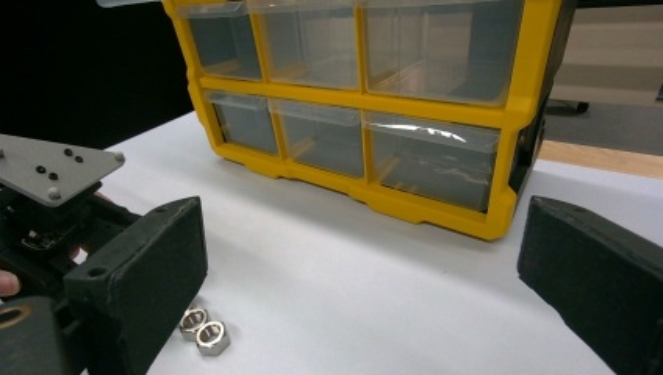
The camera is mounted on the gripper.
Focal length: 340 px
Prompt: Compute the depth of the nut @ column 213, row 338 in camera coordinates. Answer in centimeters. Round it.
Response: Maybe 24 centimeters.

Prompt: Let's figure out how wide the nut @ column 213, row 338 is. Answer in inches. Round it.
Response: My estimate is 1 inch.

